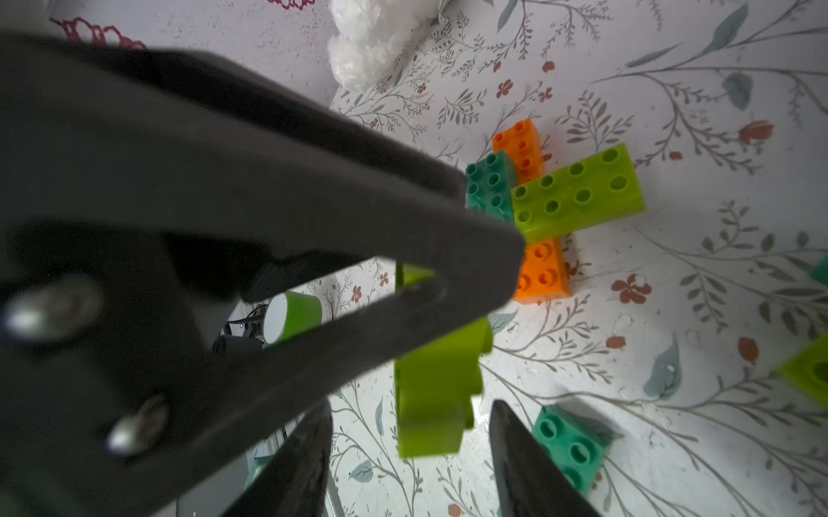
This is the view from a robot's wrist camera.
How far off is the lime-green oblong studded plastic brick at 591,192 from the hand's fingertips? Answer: 138 mm
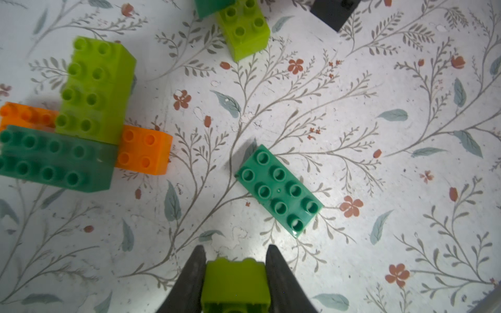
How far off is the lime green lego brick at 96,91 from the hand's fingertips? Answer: 132 mm
